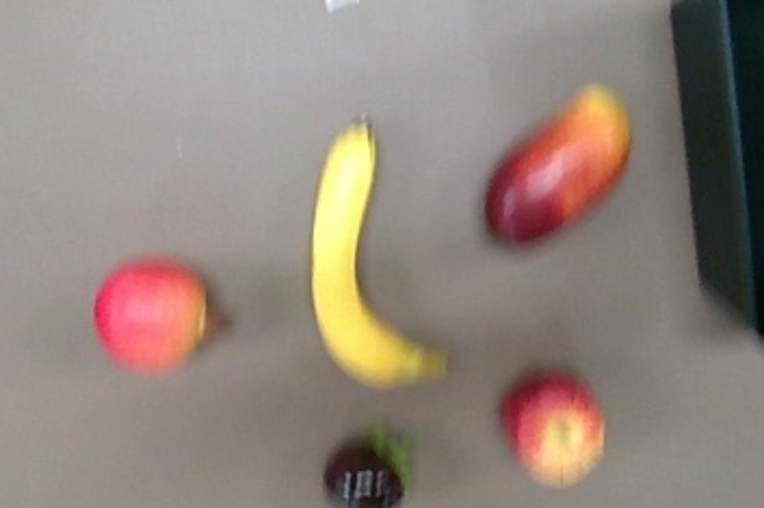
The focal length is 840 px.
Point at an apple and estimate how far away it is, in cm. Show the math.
Location: (552, 413)
Endpoints: (529, 372), (581, 477)
Apparent size = √((581 − 529)² + (477 − 372)²) = 117 px
True size ≈ 7.9 cm
Distance = focal length × true size / apparent size = 840 × 7.9 / 117 = 56.7 cm
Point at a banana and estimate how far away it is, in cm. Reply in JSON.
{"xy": [375, 353], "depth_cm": 59.7}
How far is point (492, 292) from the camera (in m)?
0.62
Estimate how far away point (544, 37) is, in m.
0.58
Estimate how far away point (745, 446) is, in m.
0.63
